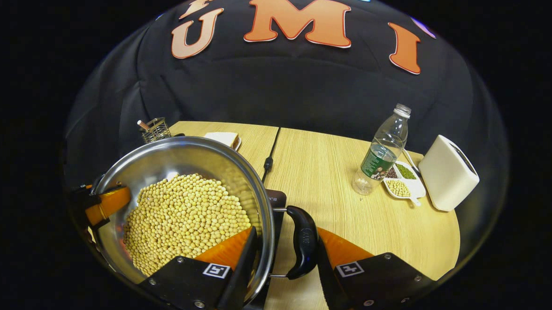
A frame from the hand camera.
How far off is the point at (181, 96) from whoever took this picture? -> approx. 55.1 centimeters
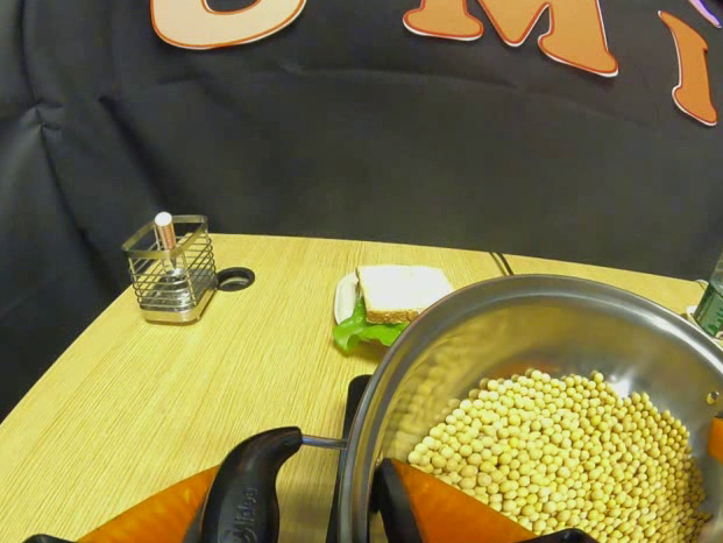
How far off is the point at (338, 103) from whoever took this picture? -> approx. 52.0 centimeters
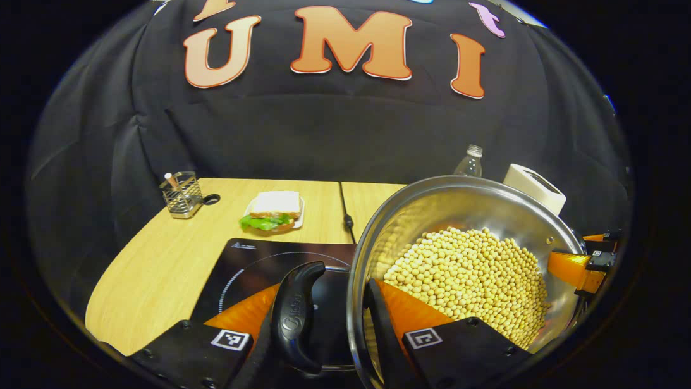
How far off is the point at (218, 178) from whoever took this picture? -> approx. 68.0 centimeters
